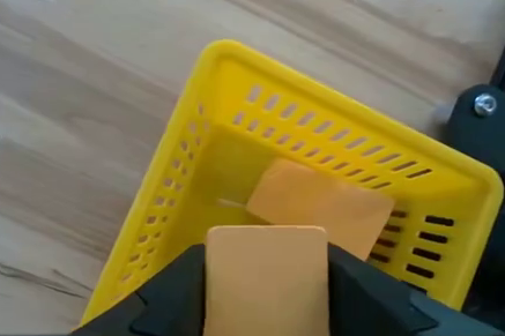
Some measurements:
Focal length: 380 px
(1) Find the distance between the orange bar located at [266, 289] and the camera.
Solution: About 0.089 meters
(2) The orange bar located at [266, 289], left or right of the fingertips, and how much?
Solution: 0.002 meters left
